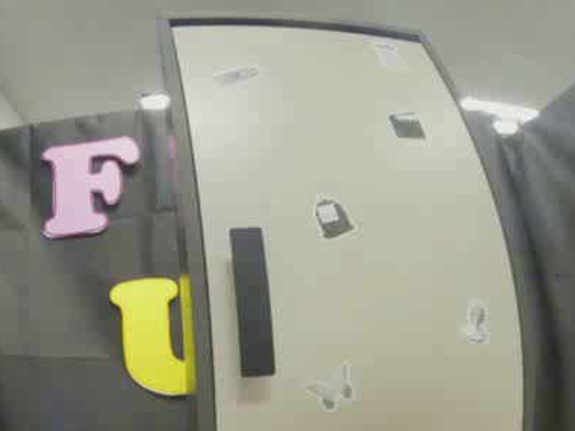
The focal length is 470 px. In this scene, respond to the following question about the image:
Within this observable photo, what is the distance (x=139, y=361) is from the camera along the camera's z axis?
3.136 ft

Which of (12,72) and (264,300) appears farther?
(12,72)

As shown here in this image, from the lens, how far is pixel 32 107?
115.60 inches

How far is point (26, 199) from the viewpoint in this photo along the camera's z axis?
45.41 inches

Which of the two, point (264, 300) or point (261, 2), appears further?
point (261, 2)

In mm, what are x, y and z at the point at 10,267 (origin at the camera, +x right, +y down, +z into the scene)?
(-701, 134, 1015)

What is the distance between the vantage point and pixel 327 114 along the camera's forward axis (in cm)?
58.6

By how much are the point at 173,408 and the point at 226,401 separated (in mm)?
590

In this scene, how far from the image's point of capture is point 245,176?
0.520 meters

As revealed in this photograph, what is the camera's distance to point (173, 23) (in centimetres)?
62.6

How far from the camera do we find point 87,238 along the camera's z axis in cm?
111.5

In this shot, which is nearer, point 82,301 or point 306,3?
point 82,301

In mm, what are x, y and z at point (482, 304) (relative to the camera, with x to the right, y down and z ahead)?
(245, 103, 522)

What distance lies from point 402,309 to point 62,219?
0.988 metres

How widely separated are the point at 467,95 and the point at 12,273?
1096mm

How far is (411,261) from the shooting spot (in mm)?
518

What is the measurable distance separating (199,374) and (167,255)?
0.739 metres
